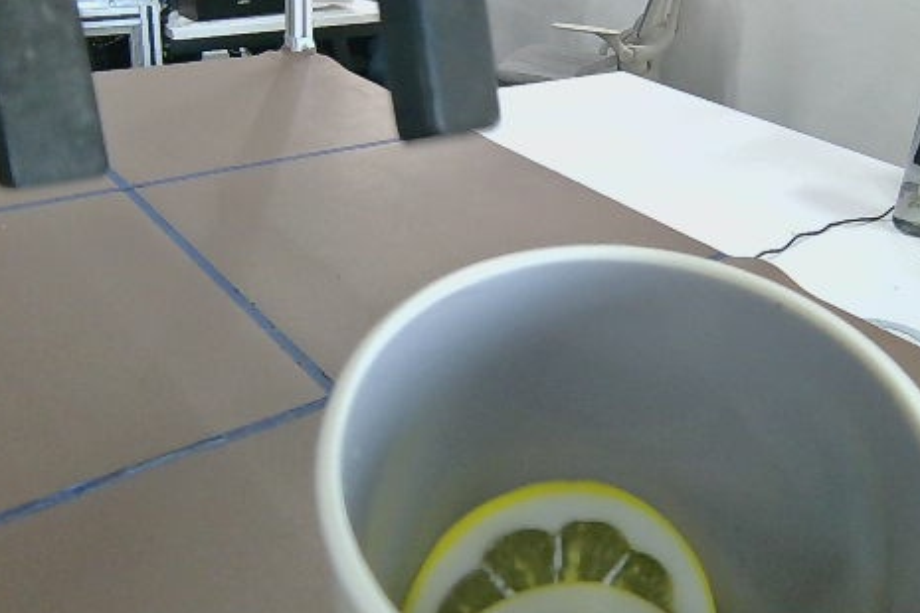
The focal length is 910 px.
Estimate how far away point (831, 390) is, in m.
0.13
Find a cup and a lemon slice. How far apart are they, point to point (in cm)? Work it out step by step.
Cup: pixel (679, 378), depth ≈ 14.9 cm
Lemon slice: pixel (560, 530), depth ≈ 13.6 cm
Gap in the image plane ≈ 2.8 cm
Depth gap = 14.9 - 13.6 = 1.3 cm
Straight-line distance = √(gap in the image plane² + depth gap²) = √(2.8² + 1.3²) = 3.1 cm
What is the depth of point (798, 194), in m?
1.29
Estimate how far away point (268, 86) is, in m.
1.21
